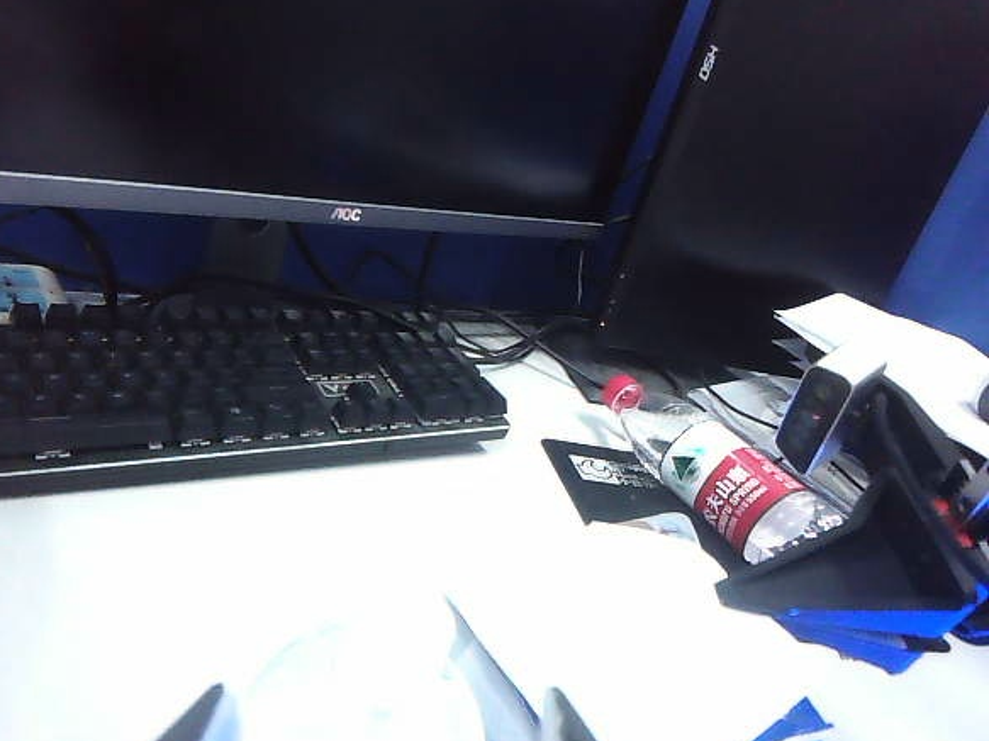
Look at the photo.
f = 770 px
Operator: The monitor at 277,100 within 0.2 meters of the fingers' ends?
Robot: No
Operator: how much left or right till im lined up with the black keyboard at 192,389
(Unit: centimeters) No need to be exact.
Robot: 15 centimeters left
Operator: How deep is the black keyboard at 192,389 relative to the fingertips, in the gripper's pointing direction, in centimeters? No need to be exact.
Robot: About 33 centimeters
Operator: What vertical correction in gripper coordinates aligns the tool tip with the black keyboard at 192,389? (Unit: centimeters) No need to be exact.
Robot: 14 centimeters down
